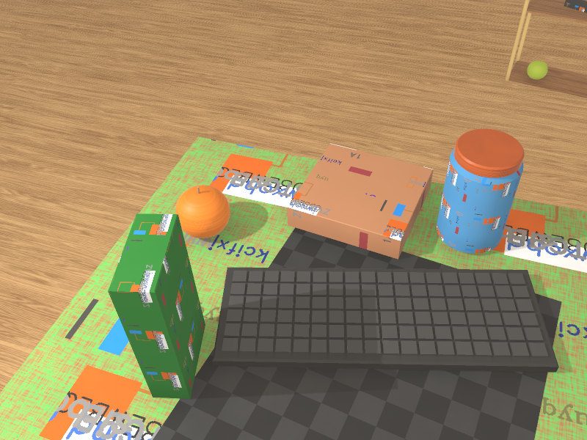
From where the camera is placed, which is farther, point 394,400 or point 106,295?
point 106,295

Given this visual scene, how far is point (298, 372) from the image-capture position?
1.987 feet

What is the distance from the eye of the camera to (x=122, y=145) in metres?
2.25

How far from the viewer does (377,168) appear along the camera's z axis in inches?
30.92

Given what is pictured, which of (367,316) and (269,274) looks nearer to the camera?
(367,316)

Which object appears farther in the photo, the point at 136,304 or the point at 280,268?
the point at 280,268

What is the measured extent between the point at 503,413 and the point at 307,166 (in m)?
0.43

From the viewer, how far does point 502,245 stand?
0.72 metres

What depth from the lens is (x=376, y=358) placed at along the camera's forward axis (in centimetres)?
59.8

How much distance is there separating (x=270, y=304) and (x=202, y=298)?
0.09m

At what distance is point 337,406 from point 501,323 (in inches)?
7.88

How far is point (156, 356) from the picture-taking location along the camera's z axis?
0.53 metres

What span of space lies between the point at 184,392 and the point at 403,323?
0.24 metres

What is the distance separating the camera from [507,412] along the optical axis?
56.6 cm

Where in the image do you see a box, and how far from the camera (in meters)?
[159, 304], 0.477 meters

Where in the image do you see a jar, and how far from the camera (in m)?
[479,190], 0.638 m

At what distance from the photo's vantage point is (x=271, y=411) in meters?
0.58

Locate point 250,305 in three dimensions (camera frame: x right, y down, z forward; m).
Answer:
(-0.049, 0.097, 0.650)

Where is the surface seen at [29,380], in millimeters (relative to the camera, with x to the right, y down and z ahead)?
(-281, 171, 610)
